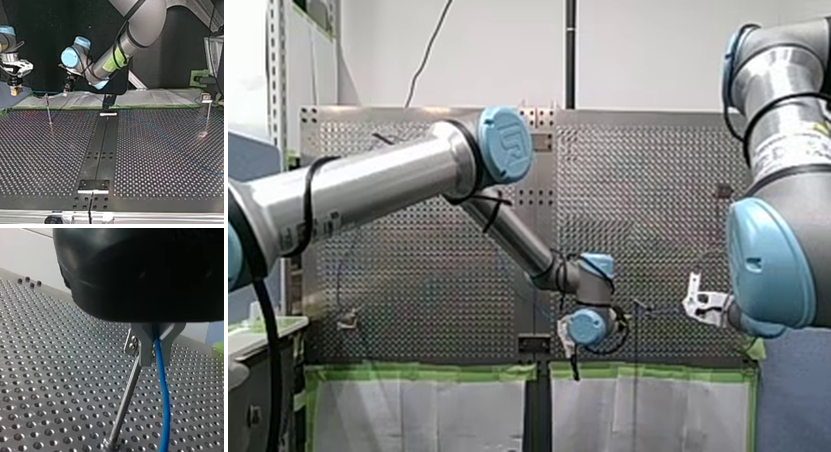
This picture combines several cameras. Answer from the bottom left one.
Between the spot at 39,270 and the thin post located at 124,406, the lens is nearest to the thin post located at 124,406.
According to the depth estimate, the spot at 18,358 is 40.9cm from the camera.
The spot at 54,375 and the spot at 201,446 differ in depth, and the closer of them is the spot at 201,446.
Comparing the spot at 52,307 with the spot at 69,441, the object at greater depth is the spot at 52,307.
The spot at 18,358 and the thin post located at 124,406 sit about 19.0cm from each other.
